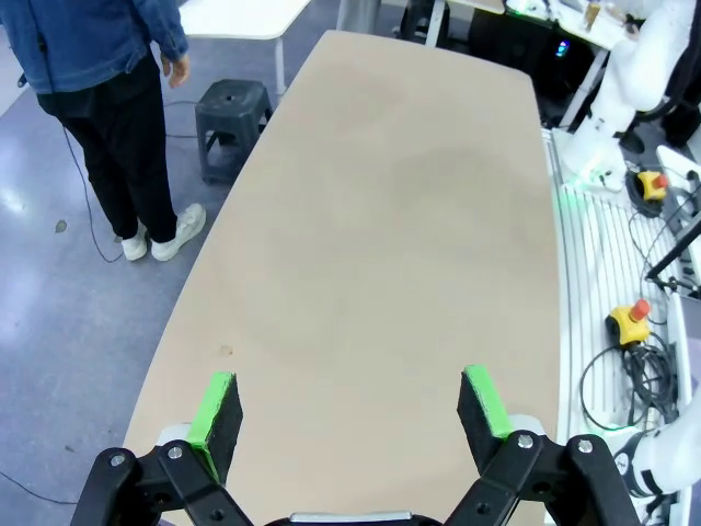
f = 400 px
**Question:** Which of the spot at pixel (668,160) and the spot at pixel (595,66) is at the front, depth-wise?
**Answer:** spot at pixel (668,160)

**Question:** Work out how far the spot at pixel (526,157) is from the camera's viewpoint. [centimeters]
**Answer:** 78.1

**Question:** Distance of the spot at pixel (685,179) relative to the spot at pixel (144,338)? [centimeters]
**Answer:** 207.8

